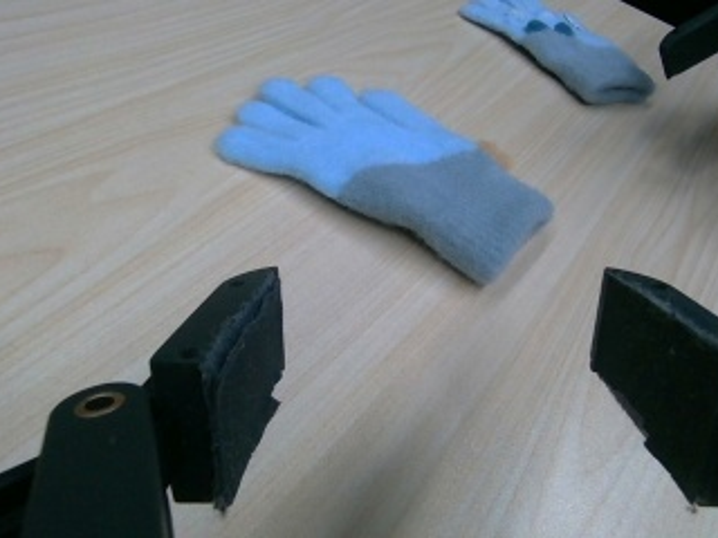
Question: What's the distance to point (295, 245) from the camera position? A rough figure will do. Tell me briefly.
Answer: Relative to the camera, point (295, 245) sits at a depth of 177 mm.

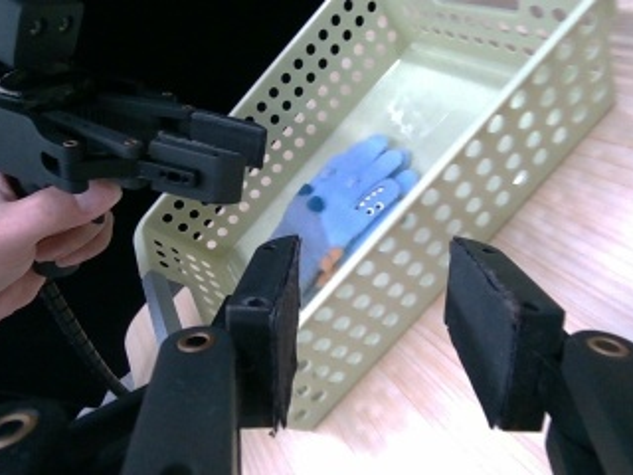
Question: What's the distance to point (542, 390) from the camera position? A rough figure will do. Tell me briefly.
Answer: Relative to the camera, point (542, 390) sits at a depth of 71 mm.

